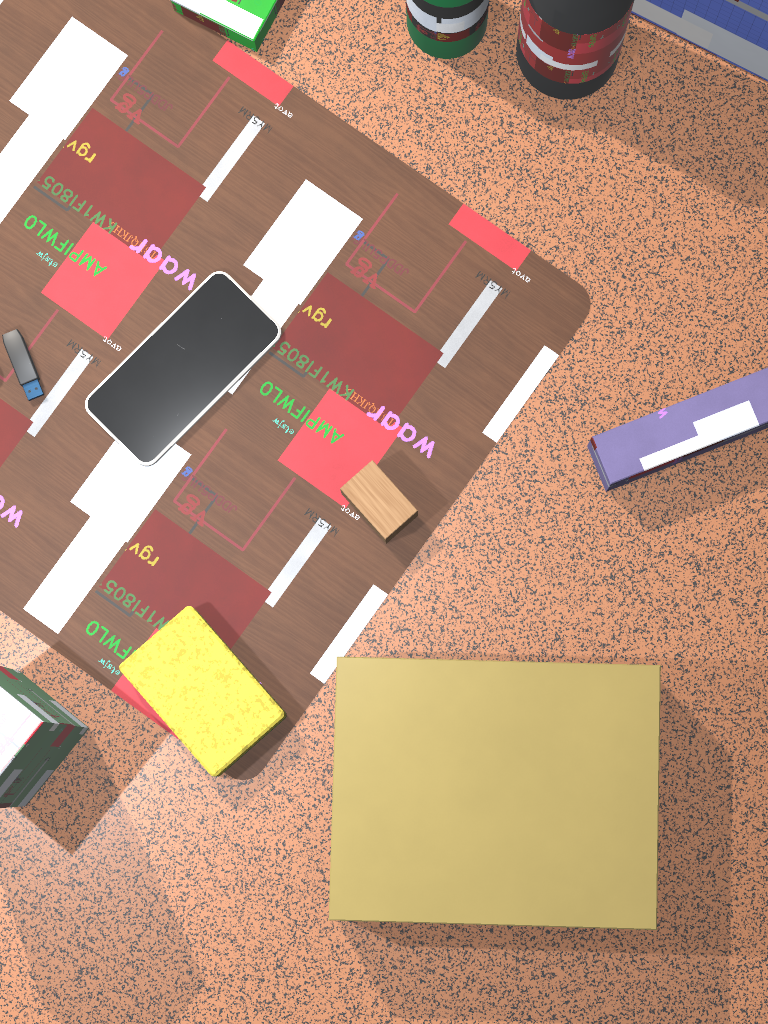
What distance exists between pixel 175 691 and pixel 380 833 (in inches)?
7.12

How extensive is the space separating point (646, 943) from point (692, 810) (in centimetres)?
9.9

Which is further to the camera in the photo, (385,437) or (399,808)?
(385,437)

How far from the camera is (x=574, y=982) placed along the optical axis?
162.6 cm

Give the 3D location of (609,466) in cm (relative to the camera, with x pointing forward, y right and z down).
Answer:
(161.9, 15.8, -3.2)

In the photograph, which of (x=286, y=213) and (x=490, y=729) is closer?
(x=490, y=729)

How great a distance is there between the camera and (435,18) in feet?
5.299

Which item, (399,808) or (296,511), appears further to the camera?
(296,511)

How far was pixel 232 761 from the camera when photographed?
1616 mm

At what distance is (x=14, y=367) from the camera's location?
1.671 m

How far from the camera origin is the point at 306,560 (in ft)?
5.452

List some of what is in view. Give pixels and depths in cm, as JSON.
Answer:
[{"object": "box", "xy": [495, 793], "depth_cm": 156.2}, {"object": "plug", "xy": [22, 364], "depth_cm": 167.1}]

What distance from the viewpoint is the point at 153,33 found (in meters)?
1.708

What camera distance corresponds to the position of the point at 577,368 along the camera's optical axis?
1675 mm

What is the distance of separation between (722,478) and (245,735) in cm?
38.9

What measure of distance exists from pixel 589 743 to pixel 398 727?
13.0 cm

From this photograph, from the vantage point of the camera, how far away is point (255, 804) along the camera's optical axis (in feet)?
5.393

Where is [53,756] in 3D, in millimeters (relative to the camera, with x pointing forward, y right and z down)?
(1594, -228, 169)
